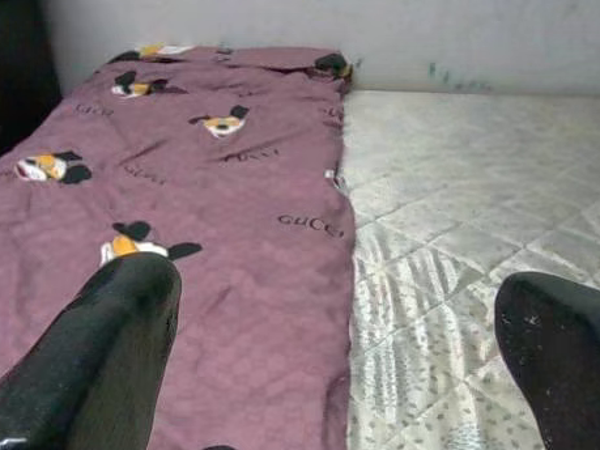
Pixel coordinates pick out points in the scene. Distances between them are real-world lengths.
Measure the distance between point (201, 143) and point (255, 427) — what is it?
625 mm

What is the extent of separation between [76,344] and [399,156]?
0.960 meters

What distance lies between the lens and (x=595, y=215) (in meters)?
0.812

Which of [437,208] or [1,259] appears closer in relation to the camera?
[1,259]

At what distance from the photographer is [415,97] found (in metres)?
1.291

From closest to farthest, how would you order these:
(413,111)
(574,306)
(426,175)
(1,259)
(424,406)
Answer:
(574,306), (424,406), (1,259), (426,175), (413,111)

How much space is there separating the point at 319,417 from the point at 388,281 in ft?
0.846

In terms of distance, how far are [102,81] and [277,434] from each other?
1.015 meters

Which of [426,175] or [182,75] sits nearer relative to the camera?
[426,175]

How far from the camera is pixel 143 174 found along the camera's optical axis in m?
0.870

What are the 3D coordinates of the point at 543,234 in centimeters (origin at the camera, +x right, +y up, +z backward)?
(35.3, -1.5, -76.1)

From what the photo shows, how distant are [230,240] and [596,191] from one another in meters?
0.621

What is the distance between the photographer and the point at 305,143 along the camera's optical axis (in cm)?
96.1

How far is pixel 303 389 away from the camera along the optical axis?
1.540ft

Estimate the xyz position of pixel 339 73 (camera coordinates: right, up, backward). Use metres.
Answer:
(0.090, 0.343, -1.222)

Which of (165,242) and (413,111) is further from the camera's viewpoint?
(413,111)

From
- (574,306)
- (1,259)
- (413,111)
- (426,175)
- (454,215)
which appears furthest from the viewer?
(413,111)

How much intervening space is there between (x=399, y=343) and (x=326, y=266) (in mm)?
138

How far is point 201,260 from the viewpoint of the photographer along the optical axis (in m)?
0.665

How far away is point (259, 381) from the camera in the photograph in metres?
0.487

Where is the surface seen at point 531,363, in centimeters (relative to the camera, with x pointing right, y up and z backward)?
(3.9, -2.3, -8.8)

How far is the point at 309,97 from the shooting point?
3.754 feet

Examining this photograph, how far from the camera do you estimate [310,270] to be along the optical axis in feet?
2.105
